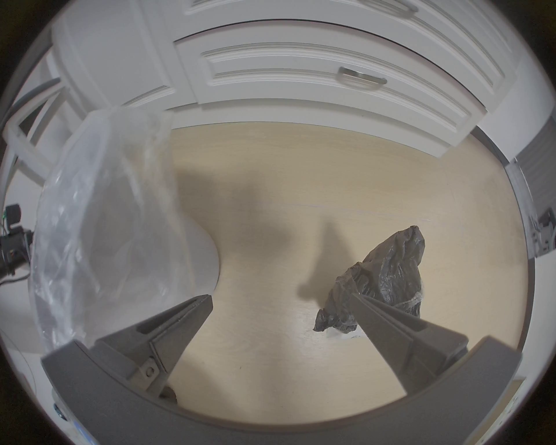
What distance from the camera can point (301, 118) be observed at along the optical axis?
1.192 ft

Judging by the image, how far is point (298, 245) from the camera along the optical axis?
10.76 inches

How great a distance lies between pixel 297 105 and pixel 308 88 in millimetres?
59

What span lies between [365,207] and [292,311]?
25.5 cm

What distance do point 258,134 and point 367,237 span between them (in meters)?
0.37

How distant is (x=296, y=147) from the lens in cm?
35.1

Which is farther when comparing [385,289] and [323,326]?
[323,326]

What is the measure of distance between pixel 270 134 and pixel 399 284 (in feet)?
1.36

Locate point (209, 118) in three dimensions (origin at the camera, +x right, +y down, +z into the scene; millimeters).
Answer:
(-206, -315, 375)

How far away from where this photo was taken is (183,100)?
297 millimetres

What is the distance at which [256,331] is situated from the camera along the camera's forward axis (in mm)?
225

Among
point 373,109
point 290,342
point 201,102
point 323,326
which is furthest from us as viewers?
point 201,102

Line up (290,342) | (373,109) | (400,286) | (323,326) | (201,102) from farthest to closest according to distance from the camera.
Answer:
(201,102)
(373,109)
(290,342)
(323,326)
(400,286)

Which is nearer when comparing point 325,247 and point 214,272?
point 214,272

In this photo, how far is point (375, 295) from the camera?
124 mm

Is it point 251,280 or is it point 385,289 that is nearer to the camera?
point 385,289

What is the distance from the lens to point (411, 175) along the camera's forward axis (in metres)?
0.32

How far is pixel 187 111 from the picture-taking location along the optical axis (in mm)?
342

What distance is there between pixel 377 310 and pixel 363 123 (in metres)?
0.46

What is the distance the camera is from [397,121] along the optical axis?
287 mm

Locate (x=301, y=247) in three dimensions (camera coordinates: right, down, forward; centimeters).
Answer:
(4.3, 4.6, 27.2)

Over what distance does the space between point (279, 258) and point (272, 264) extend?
0.02 meters

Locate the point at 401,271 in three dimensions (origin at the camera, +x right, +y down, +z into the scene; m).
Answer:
(0.112, 0.044, 0.109)
